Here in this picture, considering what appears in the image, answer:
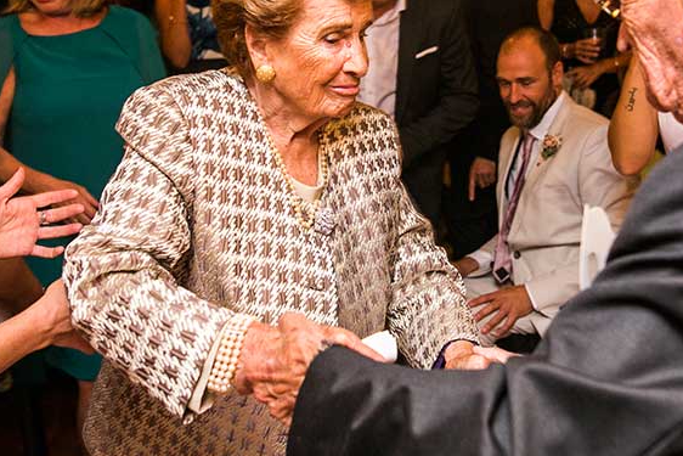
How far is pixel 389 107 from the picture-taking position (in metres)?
3.64

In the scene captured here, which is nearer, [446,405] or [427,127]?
[446,405]

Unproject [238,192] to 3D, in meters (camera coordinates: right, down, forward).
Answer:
(-0.18, -0.06, 1.52)

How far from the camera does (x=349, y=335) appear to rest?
50.9 inches

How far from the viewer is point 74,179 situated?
9.35 feet

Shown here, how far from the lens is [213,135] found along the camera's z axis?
59.7 inches

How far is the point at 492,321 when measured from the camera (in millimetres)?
2834

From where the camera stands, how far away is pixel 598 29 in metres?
4.13

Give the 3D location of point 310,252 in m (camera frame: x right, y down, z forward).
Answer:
(-0.06, 0.04, 1.57)

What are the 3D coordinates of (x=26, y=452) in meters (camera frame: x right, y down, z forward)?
(-1.01, 0.72, 2.90)

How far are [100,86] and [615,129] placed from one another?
1644 mm

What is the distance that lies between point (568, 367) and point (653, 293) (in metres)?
0.11

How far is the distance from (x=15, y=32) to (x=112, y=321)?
1848 mm

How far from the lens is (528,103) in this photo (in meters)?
3.05

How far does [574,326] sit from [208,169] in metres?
0.81

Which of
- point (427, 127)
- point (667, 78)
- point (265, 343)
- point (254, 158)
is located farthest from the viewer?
point (427, 127)

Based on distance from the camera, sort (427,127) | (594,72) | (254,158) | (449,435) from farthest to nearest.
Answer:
(594,72), (427,127), (254,158), (449,435)

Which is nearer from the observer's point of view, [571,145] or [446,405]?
[446,405]

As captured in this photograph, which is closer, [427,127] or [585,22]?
[427,127]

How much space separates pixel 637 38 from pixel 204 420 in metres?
0.99

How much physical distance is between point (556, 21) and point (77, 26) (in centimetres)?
281

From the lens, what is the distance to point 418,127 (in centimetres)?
351

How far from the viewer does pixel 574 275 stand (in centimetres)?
283
